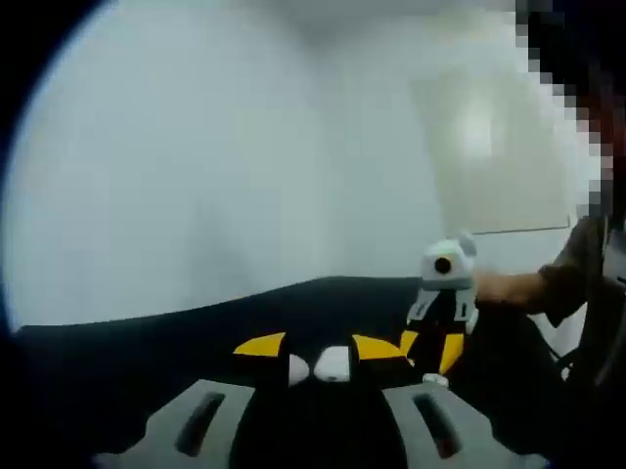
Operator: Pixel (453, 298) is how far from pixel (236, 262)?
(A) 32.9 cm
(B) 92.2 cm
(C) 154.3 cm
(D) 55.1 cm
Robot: (D) 55.1 cm
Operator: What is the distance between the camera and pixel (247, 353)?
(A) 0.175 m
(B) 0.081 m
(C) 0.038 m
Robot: (B) 0.081 m
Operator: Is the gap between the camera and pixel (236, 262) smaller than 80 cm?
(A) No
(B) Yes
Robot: (B) Yes
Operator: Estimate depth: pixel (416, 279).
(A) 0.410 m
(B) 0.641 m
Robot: (B) 0.641 m
